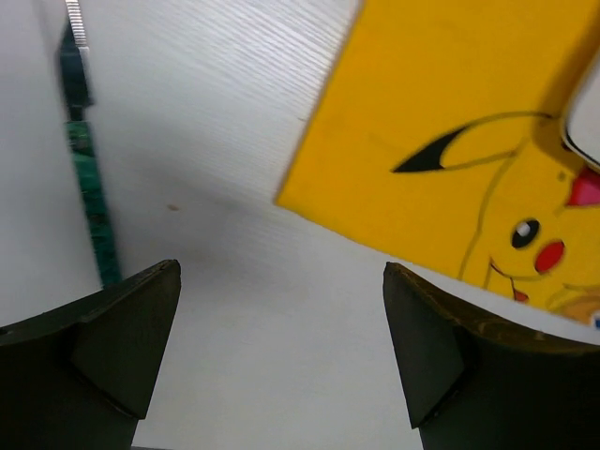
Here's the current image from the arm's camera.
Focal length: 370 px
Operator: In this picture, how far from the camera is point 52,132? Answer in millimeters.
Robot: Somewhere near 208 millimeters.
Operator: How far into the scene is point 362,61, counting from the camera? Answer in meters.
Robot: It's 0.234 meters away.
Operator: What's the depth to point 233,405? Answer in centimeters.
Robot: About 31.6 centimeters from the camera.
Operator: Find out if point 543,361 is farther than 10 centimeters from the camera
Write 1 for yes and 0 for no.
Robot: 0
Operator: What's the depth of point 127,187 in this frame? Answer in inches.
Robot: 9.0 inches or so.
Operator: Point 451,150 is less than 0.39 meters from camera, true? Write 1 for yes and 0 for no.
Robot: 1
